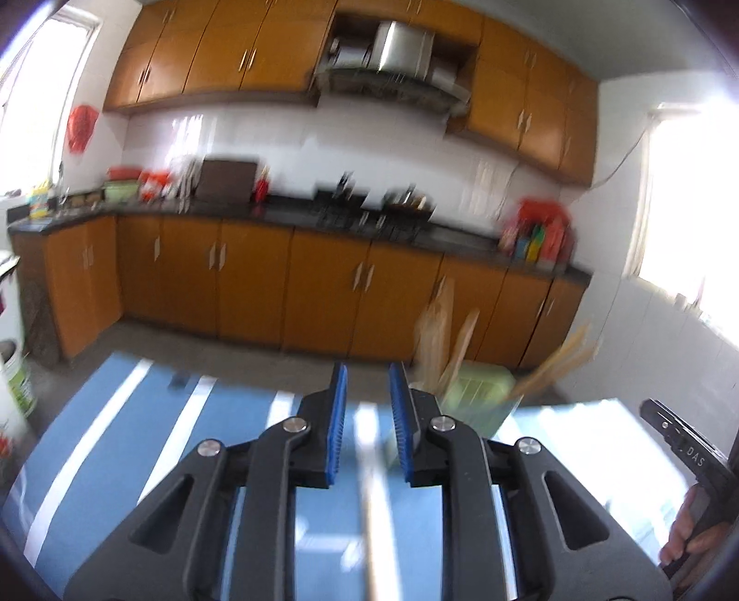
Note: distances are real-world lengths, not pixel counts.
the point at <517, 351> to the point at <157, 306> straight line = 7.4 feet.
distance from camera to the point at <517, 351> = 5.5 feet.
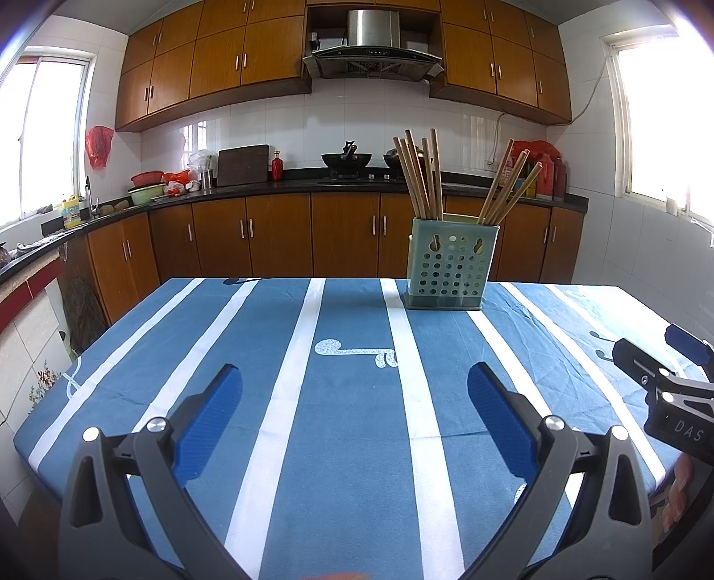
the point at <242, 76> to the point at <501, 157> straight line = 6.5 feet.
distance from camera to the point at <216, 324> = 1.2 feet.
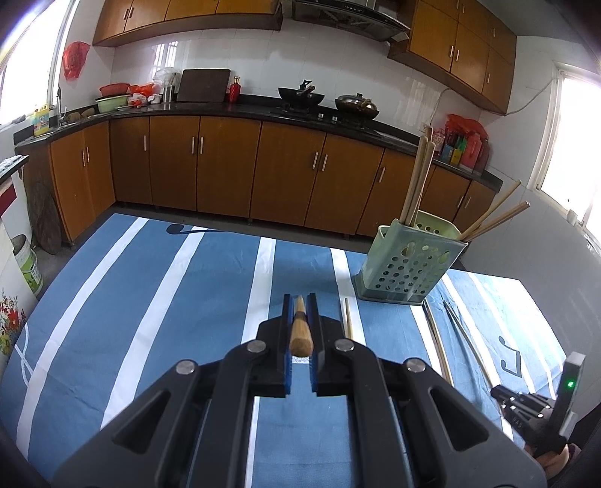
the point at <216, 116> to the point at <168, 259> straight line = 3.7 feet.
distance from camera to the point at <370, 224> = 5.2 feet.
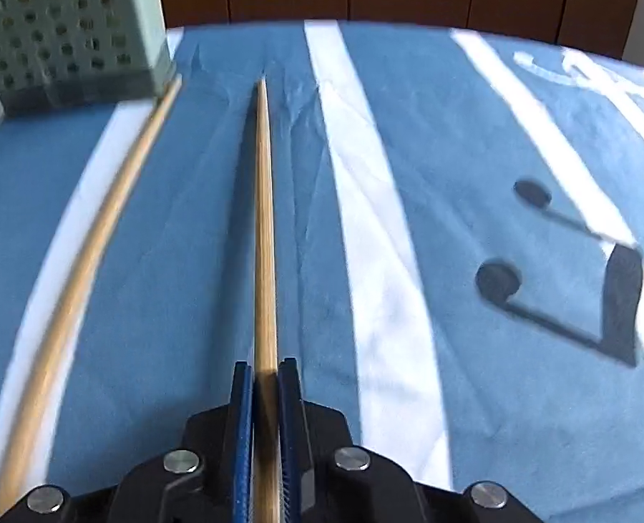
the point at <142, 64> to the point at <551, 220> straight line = 0.8 feet.
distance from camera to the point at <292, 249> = 0.6 feet.
